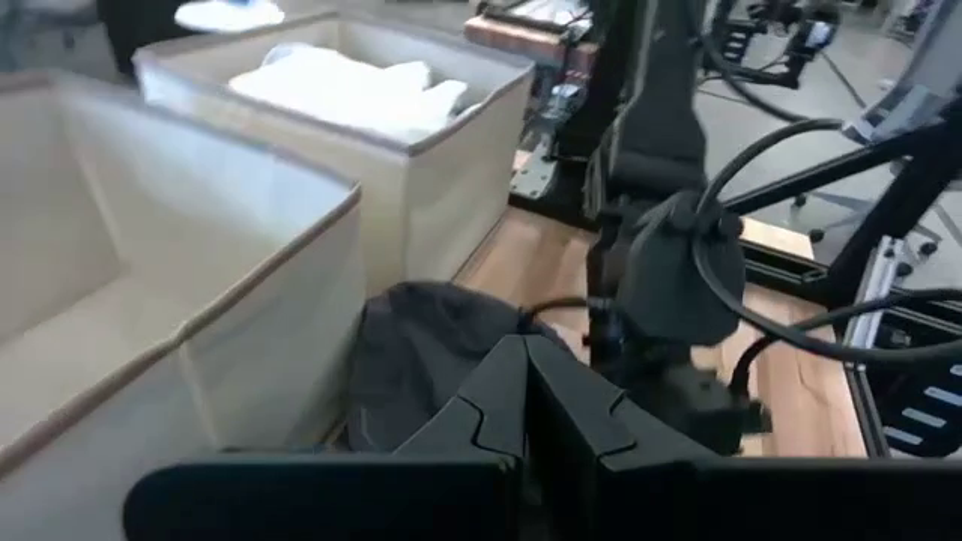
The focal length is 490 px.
Does the cloth @ (436, 325) lie on the left-hand or right-hand side of the gripper? Answer in JSON. -> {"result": "left"}
What's the approach distance from the fingertips to the cloth @ (436, 325) (metres)? Answer in JSON. -> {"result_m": 0.275}
